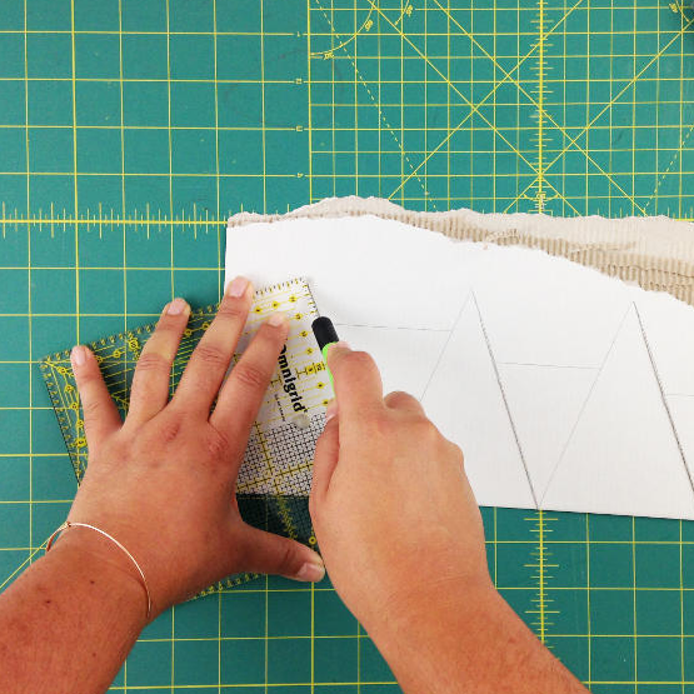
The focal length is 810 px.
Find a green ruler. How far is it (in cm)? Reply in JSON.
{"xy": [274, 422], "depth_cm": 51.5}
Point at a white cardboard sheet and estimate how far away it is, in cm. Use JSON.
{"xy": [542, 367], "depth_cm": 51.3}
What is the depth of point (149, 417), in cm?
48.1
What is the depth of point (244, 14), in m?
0.52
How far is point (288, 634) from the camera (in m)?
0.52
